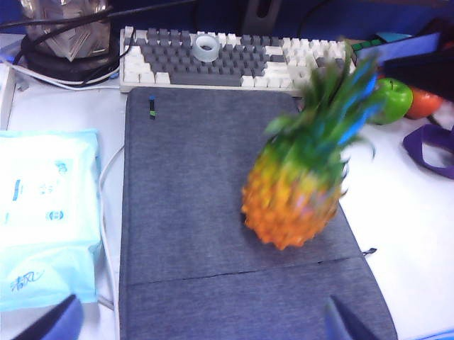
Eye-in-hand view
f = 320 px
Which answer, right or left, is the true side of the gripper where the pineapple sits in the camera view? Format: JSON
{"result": "right"}
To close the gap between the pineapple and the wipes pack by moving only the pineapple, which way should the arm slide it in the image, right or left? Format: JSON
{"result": "left"}
